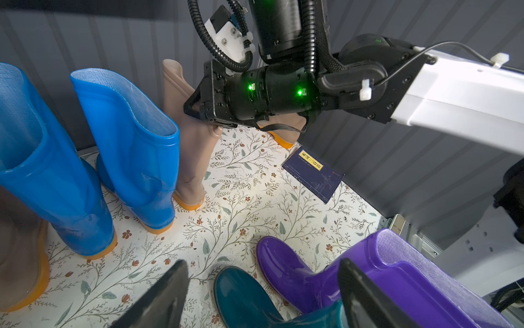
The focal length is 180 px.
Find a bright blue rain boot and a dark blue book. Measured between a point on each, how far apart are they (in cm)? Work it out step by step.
Bright blue rain boot: at (135, 133), depth ≈ 22.5 cm
Dark blue book: at (312, 172), depth ≈ 63.5 cm
Gap across the image ≈ 33.5 cm
Depth gap = 63.5 - 22.5 = 41.0 cm
Straight-line distance = sqrt(gap across the image^2 + depth gap^2) = sqrt(33.5^2 + 41.0^2) = 52.9 cm
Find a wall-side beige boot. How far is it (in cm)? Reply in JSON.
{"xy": [201, 134], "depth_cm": 29.2}
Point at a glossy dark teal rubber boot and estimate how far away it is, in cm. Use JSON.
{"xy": [246, 308], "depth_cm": 30.8}
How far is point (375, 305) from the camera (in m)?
0.064
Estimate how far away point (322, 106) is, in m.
0.187
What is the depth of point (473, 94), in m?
0.148
